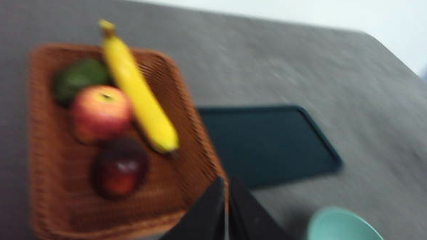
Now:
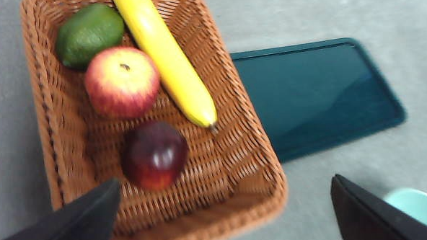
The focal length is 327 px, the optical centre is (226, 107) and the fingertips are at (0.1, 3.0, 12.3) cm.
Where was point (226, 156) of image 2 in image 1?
[183, 179]
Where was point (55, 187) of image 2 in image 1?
[33, 183]
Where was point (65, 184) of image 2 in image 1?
[41, 184]
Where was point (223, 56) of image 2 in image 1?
[187, 101]
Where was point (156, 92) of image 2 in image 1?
[127, 120]
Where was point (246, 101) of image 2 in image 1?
[203, 133]
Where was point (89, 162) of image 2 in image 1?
[63, 174]
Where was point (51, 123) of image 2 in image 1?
[37, 133]
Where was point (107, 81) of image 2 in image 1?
[88, 104]
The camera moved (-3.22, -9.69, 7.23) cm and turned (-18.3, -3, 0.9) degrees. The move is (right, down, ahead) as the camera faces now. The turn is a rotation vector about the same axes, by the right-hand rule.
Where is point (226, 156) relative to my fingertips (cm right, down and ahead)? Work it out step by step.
In image 1: (183, 179)
Lens distortion: small
Without the rotation = (183, 179) rotated by (18.3, 3, -0.9) degrees = (201, 74)
Disparity in y = 74 - 156 = -82 px
Pixels from centre = 74 - 107 = -33 px
Depth = (focal length * move down - pixels from centre * move ahead) / disparity = (327 * (-9.69) - (-33) * 7.23) / (-82) = (-3168.63 - (-238.59)) / (-82) = -2930.04 / (-82) = 35.7 cm
Right of the camera = (x - centre x) * depth / focal length = (226 - 226) * 35.7 / 327 = 0.0 cm
Down from the camera = (y - centre y) * depth / focal length = (156 - 107) * 35.7 / 327 = 5.3 cm
Offset = (right, down, depth) - fingertips = (0.0, 5.3, 35.7) - (0.1, 3.0, 12.3) = (-0.1, 2.3, 23.4) cm
Between the fingers? no
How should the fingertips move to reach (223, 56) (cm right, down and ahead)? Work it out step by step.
In image 1: (187, 101)
Lens distortion: small
Without the rotation = (187, 101) rotated by (18.3, 3, -0.9) degrees = (202, -7)
Disparity in y = -7 - 56 = -63 px
Pixels from centre = -7 - 107 = -114 px
Depth = (focal length * move down - pixels from centre * move ahead) / disparity = (327 * (-9.69) - (-114) * 7.23) / (-63) = (-3168.63 - (-824.22)) / (-63) = -2344.41 / (-63) = 37.2 cm
Right of the camera = (x - centre x) * depth / focal length = (223 - 226) * 37.2 / 327 = -0.3 cm
Down from the camera = (y - centre y) * depth / focal length = (56 - 107) * 37.2 / 327 = -5.8 cm
Offset = (right, down, depth) - fingertips = (-0.3, -5.8, 37.2) - (0.1, 3.0, 12.3) = (-0.4, -8.8, 24.9) cm
Between the fingers? no
